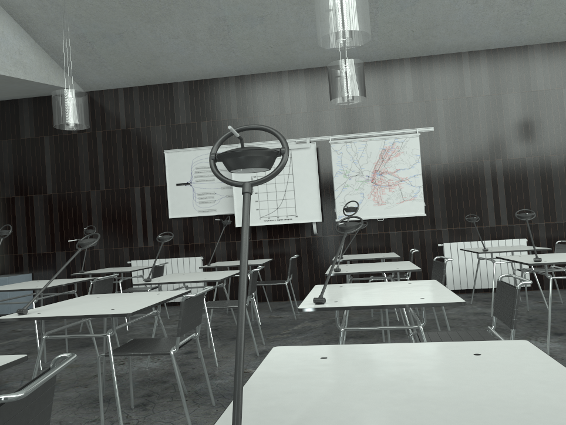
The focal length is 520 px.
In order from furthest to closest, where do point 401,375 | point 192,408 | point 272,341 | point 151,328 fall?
1. point 151,328
2. point 272,341
3. point 192,408
4. point 401,375

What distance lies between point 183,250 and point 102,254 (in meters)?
1.24

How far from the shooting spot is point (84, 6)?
6147mm

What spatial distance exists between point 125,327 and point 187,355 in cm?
190

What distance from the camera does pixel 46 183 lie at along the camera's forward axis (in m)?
7.84

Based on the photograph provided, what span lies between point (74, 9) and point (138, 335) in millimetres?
3886

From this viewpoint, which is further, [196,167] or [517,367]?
[196,167]

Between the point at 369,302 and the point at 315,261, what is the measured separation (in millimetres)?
4968

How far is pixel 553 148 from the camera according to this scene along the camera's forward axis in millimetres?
6855

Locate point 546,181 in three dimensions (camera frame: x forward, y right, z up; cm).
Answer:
(685, 346, 41)

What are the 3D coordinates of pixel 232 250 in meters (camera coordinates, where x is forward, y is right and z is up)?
(7.40, -0.71, -0.53)

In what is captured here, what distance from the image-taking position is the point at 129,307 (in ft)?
8.53

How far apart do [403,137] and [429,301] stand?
5.06 meters

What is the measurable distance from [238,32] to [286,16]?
67 cm

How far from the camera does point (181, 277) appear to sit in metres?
4.32

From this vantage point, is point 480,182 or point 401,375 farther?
point 480,182

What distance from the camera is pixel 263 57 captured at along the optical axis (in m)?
7.15

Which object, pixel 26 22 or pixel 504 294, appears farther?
pixel 26 22

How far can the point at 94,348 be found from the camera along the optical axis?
4.85 metres

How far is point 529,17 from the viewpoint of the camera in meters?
6.49

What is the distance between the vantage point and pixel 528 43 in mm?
6969

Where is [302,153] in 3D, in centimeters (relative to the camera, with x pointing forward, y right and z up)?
(709, 27, 80)

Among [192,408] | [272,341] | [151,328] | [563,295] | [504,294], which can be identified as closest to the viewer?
[504,294]
